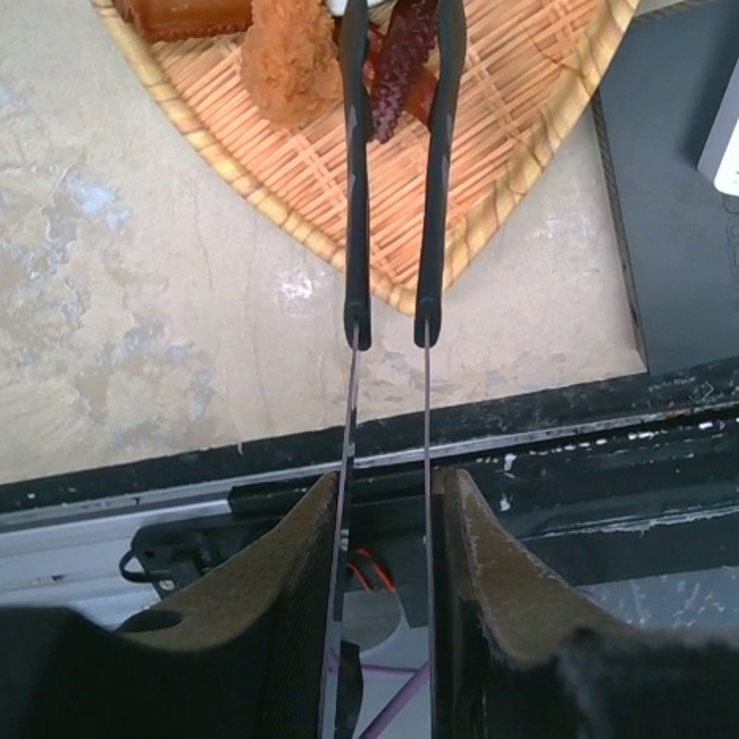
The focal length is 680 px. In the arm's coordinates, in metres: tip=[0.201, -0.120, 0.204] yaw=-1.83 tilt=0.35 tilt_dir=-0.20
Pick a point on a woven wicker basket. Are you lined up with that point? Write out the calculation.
Woven wicker basket: pixel (546, 21)
Going straight down, the gripper lands at: (423, 235)
Gap right in the picture: about 0.047 m
Gap up in the picture: about 0.084 m
Picture right, in the arm's axes = (cos(yaw), sin(yaw)) = (cos(-1.83), sin(-1.83)) = (-0.256, -0.967)
Picture up, in the arm's axes = (-sin(yaw), cos(yaw)) = (0.967, -0.256)
Move = gap right * picture right + gap up * picture up = 0.047 * (-0.256, -0.967) + 0.084 * (0.967, -0.256) = (0.069, -0.067) m
Target = tip + move = (0.201, -0.120) + (0.069, -0.067) = (0.270, -0.187) m
Distance to move = sqrt(0.069^2 + (-0.067)^2) = 0.096 m
Lined up (within 0.02 m)? 0.096 >= 0.02, so no
